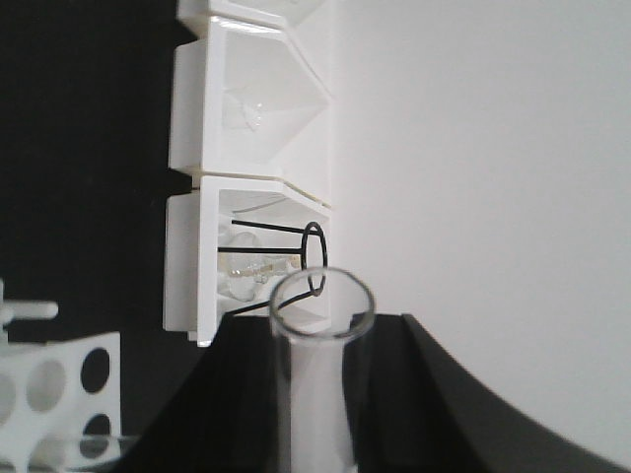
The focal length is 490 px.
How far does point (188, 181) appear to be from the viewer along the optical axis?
1.580 ft

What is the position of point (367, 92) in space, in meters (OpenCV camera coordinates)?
(0.072, -0.176, 0.672)

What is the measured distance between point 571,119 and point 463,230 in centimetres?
18.5

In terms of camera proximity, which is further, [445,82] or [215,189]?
[445,82]

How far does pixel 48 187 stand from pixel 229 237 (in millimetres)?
221

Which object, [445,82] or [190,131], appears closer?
[190,131]

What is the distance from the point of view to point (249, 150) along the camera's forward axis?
681 millimetres

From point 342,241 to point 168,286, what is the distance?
26.6 centimetres

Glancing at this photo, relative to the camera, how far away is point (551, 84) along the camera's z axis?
2.011ft

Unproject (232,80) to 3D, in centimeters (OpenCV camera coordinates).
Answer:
(-9.7, -16.5, 57.8)

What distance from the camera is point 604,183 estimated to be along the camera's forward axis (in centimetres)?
58.0

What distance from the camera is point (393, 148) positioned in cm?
65.0

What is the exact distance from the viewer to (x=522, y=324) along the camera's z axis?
581 mm

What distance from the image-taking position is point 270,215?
595 millimetres

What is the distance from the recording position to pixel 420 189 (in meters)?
0.633

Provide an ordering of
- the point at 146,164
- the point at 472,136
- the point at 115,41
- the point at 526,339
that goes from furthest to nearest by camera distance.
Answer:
1. the point at 472,136
2. the point at 526,339
3. the point at 146,164
4. the point at 115,41

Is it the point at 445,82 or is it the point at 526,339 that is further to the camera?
the point at 445,82

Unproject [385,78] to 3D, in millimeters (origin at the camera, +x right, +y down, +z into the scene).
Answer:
(97, -194, 668)

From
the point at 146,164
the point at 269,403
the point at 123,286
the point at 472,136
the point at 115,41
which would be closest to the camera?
the point at 269,403

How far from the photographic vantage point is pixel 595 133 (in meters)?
0.591

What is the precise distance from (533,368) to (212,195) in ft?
1.360

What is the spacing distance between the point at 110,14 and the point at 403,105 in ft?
1.213

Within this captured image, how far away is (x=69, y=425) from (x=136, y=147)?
0.296 meters
